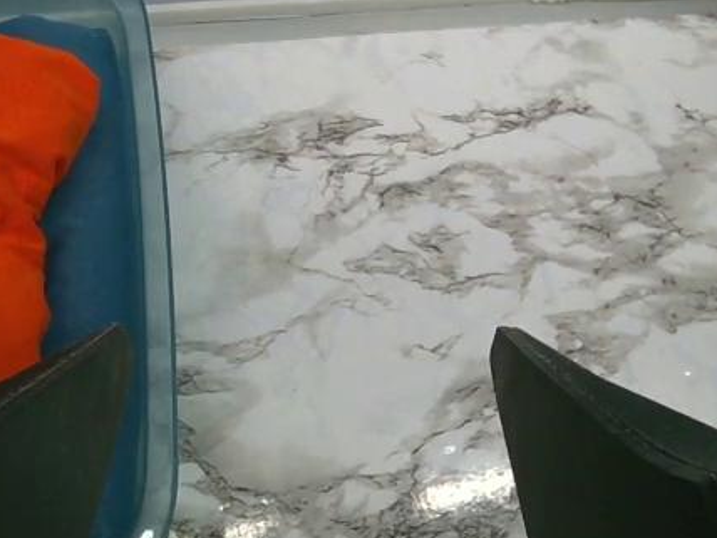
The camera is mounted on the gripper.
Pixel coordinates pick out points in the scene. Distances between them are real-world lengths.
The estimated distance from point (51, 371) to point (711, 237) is 40.0 centimeters.
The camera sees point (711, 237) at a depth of 40.6 centimeters.
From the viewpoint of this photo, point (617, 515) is 8.6 centimeters away.
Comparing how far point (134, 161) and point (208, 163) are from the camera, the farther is point (208, 163).
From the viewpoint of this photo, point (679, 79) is 45.5 centimeters away.
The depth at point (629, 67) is 45.4 centimeters.
